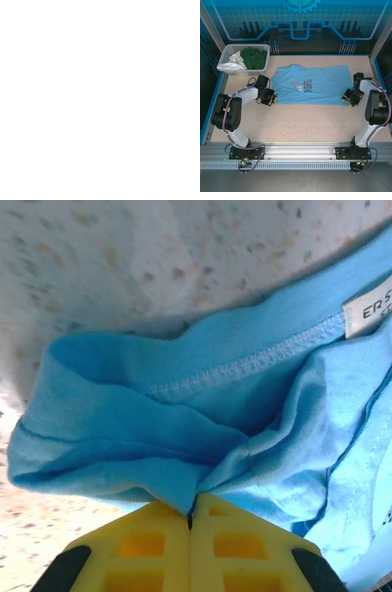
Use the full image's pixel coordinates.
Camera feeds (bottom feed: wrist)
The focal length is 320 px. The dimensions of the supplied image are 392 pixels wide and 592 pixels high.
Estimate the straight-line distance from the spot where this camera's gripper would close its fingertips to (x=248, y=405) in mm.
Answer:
36

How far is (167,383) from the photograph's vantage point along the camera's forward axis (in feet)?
0.269

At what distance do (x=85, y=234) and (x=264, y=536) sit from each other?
0.070 metres

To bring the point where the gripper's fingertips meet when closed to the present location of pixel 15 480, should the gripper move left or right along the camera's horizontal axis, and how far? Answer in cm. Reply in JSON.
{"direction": "left", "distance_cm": 4.5}

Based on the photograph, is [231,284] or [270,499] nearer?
[231,284]

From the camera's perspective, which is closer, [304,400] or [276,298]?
[276,298]

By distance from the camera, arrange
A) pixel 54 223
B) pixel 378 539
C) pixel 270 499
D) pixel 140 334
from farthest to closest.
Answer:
pixel 378 539
pixel 270 499
pixel 140 334
pixel 54 223

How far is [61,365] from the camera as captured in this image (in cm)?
6.8

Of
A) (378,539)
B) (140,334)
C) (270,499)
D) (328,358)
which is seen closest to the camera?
(140,334)

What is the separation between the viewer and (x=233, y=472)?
10.0 centimetres

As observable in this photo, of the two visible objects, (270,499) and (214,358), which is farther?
(270,499)

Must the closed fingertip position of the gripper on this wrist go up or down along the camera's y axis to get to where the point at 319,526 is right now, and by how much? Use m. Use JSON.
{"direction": "down", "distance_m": 0.031}

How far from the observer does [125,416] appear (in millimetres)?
81

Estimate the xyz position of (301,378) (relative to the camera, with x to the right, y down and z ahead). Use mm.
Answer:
(32, -5, 98)

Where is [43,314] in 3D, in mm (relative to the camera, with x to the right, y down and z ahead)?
(-31, -17, 63)

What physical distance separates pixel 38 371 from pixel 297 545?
66mm

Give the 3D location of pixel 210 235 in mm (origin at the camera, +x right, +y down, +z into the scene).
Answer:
(3, -34, 67)

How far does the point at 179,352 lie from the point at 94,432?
0.030 metres

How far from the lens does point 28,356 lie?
0.068 meters

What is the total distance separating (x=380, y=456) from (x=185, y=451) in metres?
0.107

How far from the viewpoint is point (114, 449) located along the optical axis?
0.272 ft

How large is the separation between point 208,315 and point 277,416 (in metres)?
0.045

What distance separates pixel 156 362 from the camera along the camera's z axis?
0.078 metres

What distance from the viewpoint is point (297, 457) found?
109 millimetres

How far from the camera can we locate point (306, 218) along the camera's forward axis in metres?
0.074

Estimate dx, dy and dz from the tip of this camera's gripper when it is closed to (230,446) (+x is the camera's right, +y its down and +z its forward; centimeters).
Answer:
(1.2, -1.9, 0.5)
